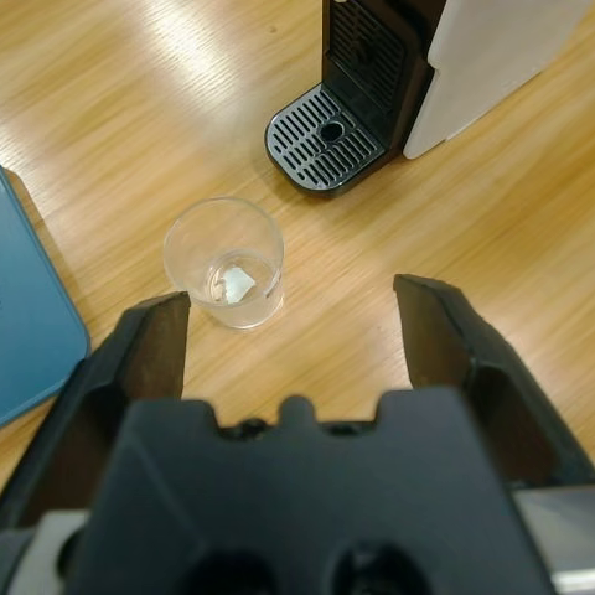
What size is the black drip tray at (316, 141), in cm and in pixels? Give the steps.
Real span ≈ 8.3 cm
Opposite edges: (283, 107), (351, 178)
Span in pixels = √((351 - 283)² + (178 - 107)²) = 98 px
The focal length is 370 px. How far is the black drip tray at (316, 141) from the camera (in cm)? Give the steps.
Depth = focal length · real span / span in pixels = 370 · 8.3 / 98 = 31.3 cm
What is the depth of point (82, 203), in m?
0.316
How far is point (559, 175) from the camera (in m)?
0.311
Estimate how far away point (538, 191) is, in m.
0.309
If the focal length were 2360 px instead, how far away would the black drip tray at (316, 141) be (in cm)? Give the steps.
Depth = focal length · real span / span in pixels = 2360 · 8.3 / 98 = 199.9 cm
